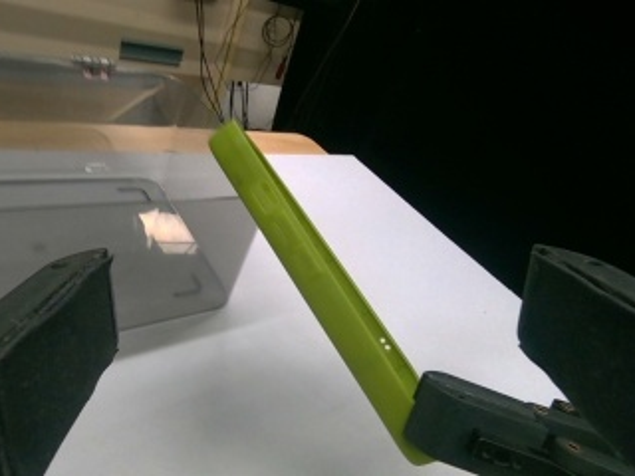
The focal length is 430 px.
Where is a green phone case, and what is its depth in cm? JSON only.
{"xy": [360, 338], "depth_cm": 15.6}
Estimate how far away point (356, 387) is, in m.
0.286
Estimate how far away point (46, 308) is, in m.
0.066
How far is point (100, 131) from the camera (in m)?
0.350
